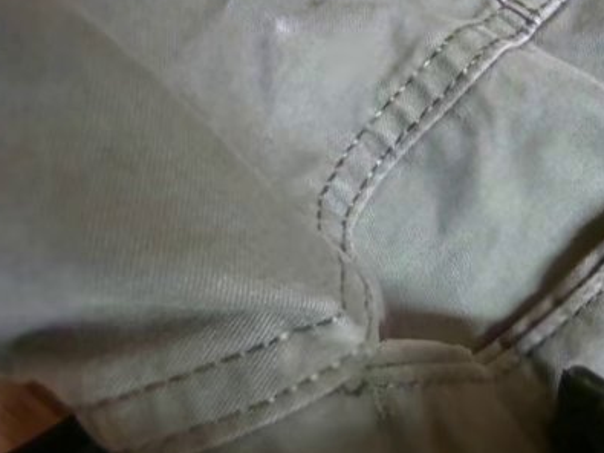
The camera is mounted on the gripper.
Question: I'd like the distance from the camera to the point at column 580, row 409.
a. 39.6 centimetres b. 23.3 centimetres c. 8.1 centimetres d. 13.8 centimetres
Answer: c.

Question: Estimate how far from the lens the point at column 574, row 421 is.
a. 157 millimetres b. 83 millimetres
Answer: b.

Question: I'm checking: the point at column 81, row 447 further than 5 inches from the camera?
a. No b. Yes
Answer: a.

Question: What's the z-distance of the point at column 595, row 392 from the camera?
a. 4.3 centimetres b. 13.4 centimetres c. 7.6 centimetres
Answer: c.

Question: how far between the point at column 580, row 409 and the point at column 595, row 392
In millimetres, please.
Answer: 7 millimetres

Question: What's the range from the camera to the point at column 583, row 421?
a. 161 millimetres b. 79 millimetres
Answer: b.

